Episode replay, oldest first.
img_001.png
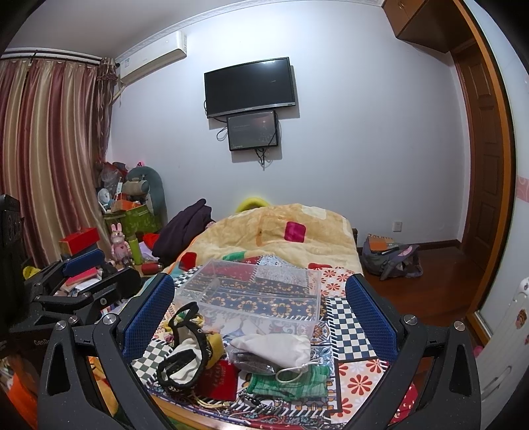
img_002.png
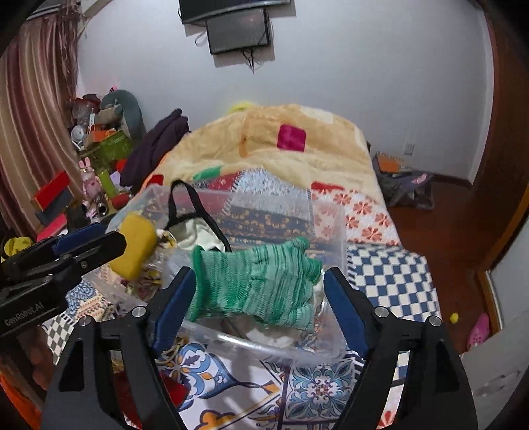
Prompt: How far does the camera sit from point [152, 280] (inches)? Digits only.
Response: 7.4

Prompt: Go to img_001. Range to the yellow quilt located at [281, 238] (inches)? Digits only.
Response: 32.9

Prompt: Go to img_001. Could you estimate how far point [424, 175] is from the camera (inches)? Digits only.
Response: 52.4

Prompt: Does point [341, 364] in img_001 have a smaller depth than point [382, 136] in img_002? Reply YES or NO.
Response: YES

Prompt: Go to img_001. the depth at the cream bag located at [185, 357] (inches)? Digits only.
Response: 8.8

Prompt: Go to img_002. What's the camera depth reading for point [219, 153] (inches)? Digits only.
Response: 24.6

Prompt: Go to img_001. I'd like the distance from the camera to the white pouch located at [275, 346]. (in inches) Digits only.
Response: 8.8

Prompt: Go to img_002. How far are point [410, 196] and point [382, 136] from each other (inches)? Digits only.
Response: 20.2

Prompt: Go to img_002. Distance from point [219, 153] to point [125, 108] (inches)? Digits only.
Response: 52.6

